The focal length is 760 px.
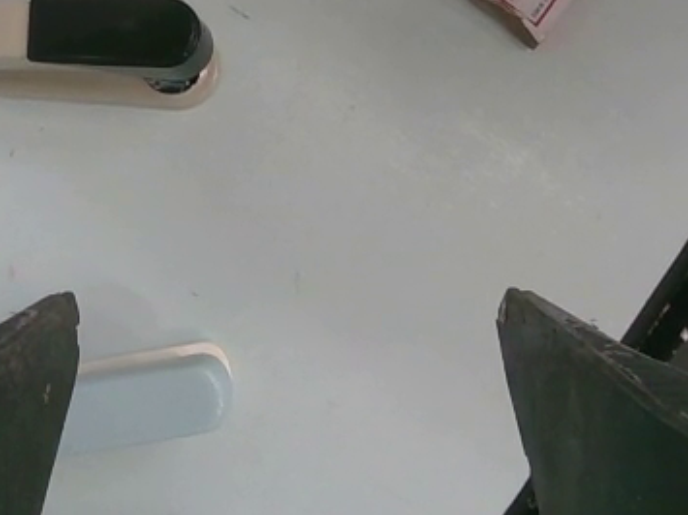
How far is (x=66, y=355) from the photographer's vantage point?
0.14 metres

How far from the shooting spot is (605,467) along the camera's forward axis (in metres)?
0.11

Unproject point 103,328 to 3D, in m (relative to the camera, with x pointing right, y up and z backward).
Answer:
(-0.102, -0.030, -0.319)

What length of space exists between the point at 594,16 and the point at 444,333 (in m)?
0.17

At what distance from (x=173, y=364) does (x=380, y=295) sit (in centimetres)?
9.7

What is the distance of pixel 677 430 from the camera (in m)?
0.09

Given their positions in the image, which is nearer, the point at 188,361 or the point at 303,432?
the point at 188,361

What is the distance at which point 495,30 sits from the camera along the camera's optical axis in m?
0.35

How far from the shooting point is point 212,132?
12.85 inches

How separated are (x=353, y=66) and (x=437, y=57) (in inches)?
1.56

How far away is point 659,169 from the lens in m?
0.37

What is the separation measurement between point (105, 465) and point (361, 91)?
0.647ft

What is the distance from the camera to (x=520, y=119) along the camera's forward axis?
0.35 metres

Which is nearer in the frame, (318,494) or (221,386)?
(221,386)

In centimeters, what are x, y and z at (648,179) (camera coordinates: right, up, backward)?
(14.6, 3.8, -37.0)

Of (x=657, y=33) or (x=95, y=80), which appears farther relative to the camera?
(x=657, y=33)

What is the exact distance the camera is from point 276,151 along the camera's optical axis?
0.33m

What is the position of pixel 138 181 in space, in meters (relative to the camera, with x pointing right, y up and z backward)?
(-0.089, 0.033, -0.321)

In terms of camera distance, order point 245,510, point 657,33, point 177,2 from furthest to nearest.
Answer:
point 657,33
point 245,510
point 177,2

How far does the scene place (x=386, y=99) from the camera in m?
0.34

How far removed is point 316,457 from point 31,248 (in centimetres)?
15.3

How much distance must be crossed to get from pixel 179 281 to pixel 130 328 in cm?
2.8

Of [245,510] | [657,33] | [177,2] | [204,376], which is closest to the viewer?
[177,2]
